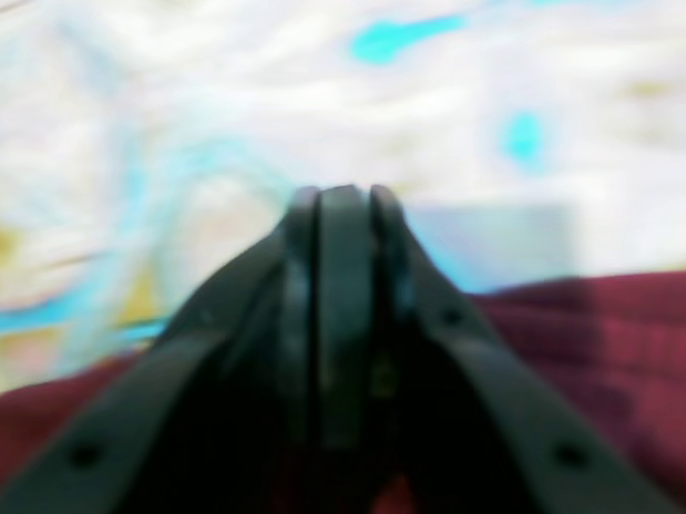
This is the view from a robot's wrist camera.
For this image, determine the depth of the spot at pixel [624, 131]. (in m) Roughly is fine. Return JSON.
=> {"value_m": 0.10}
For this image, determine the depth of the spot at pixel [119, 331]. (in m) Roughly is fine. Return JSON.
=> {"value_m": 0.13}
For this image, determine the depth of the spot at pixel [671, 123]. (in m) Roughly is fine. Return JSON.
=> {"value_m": 0.10}
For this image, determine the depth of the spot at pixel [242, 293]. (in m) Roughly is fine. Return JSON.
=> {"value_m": 0.09}
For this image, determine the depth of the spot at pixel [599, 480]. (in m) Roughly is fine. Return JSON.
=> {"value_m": 0.06}
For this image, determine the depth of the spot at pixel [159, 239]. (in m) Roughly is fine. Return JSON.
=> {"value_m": 0.13}
